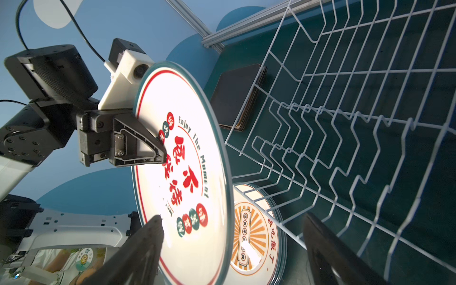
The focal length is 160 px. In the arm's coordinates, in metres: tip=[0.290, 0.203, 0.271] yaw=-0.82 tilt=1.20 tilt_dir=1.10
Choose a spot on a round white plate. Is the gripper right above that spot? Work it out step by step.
Round white plate: at (182, 190)
Going straight down, the gripper lands at: (234, 221)
Gap right in the image ~ -0.073 m
Gap up in the image ~ 0.033 m
Image right, in the arm's axes = (cos(yaw), sin(yaw)) = (cos(-0.82), sin(-0.82)) = (0.682, -0.731)
Image up, in the arm's axes = (-sin(yaw), cos(yaw)) = (0.731, 0.682)
Move = gap right * image right + gap up * image up = -0.073 * (0.682, -0.731) + 0.033 * (0.731, 0.682) = (-0.026, 0.076) m
Goal = tip + move = (0.290, 0.203) + (-0.026, 0.076) = (0.264, 0.279) m
Length of the move = sqrt((-0.026)**2 + 0.076**2) = 0.080 m
Lined up (within 0.02 m)? 0.080 >= 0.02, so no
